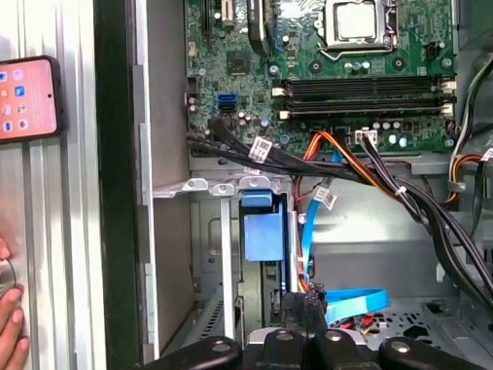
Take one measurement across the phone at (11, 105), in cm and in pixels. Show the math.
Real size ~ 7.8 cm
Opposite edges: (7, 61), (15, 140)
Size in the image = sqrt((15 - 7)**2 + (140 - 61)**2) = 79 px
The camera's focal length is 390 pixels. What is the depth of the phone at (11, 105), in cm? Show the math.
Distance = focal length * real size / size in the image = 390 * 7.8 / 79 = 38.5 cm
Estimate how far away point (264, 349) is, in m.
0.105
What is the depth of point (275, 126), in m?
0.355
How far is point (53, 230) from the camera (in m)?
0.388
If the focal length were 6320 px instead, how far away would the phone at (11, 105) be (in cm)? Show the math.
Distance = focal length * real size / size in the image = 6320 * 7.8 / 79 = 624.0 cm
